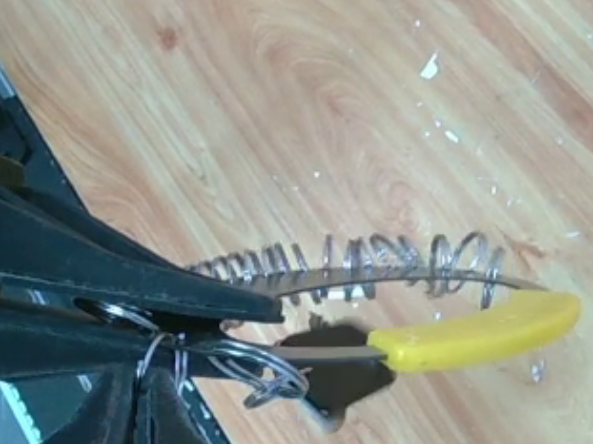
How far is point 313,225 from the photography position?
1.501 ft

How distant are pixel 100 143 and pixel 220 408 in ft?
0.660

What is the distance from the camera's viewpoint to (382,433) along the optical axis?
1.404 ft

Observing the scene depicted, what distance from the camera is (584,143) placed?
1.383ft

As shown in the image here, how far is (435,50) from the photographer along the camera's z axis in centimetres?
45.2

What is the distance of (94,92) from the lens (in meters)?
0.517

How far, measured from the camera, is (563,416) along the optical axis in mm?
404

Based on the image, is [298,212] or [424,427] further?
[298,212]

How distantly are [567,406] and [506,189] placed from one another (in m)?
0.119

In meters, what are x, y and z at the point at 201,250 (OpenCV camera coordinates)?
(-0.062, 0.018, 0.476)

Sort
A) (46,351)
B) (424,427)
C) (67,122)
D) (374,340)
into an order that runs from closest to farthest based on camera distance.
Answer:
1. (46,351)
2. (374,340)
3. (424,427)
4. (67,122)

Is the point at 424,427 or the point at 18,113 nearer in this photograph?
the point at 424,427

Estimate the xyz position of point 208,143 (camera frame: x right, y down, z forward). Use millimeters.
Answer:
(-58, -50, 486)

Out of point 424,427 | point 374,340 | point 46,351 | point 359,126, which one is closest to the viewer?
point 46,351

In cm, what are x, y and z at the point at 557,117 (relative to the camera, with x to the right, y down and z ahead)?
(13.6, -5.4, 42.7)

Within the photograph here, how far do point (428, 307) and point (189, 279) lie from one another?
28.9 centimetres

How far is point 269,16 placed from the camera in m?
0.486

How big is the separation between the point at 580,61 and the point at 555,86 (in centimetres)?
1.7

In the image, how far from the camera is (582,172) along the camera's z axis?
420 millimetres

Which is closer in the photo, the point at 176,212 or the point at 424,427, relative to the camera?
the point at 424,427

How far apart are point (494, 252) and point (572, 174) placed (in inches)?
2.19

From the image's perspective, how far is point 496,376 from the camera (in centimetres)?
41.6

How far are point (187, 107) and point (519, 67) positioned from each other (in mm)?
199
